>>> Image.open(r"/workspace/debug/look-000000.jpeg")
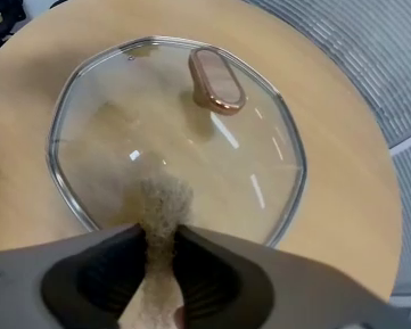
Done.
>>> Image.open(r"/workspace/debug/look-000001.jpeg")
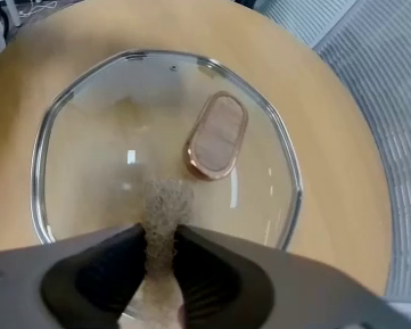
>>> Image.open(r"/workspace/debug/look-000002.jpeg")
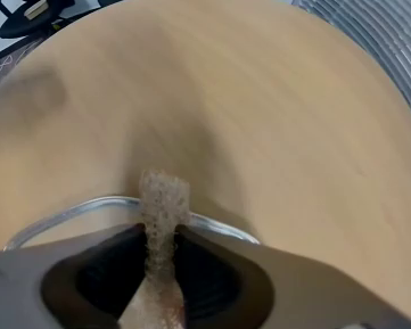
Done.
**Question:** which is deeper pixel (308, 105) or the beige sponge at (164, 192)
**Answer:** pixel (308, 105)

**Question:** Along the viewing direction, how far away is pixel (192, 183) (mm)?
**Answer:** 152

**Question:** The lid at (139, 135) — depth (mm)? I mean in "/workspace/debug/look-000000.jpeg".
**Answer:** 160

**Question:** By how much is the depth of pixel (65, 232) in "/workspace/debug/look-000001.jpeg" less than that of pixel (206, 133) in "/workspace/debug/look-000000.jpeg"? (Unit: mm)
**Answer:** 77

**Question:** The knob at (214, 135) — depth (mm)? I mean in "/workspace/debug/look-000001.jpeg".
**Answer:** 116

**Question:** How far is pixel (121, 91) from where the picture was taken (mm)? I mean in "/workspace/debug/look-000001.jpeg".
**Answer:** 165

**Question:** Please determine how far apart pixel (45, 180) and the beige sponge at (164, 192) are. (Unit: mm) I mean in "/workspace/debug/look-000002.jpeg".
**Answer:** 123

